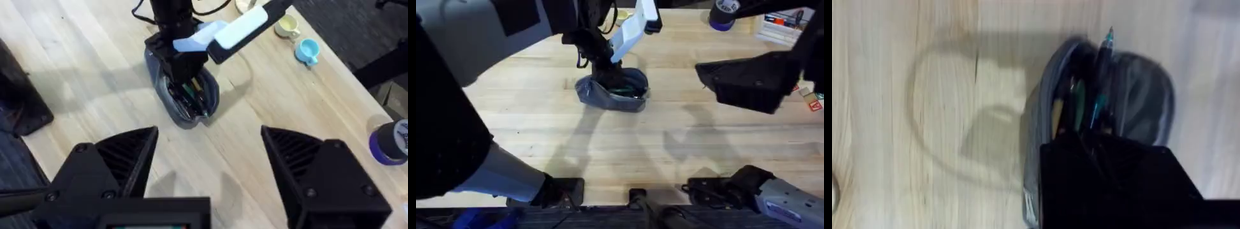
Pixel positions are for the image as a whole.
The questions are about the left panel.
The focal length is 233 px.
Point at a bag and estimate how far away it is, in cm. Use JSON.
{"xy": [185, 104], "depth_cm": 52.3}
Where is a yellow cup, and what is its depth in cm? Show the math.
Pixel: (288, 25)
Opposite edges: (280, 36), (296, 20)
Apparent span = √((296 − 280)² + (36 − 20)²) = 23 px
Actual span ≈ 6.2 cm
Distance = focal length × actual span / apparent span = 233 × 6.2 / 23 = 62.8 cm
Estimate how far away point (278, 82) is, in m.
0.616
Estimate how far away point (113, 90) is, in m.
0.538
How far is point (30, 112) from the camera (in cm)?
48.7
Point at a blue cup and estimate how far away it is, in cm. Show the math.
Pixel: (308, 49)
Opposite edges: (306, 38), (306, 65)
Apparent span = 65 − 38 = 27 px
Actual span ≈ 7.2 cm
Distance = focal length × actual span / apparent span = 233 × 7.2 / 27 = 62.1 cm
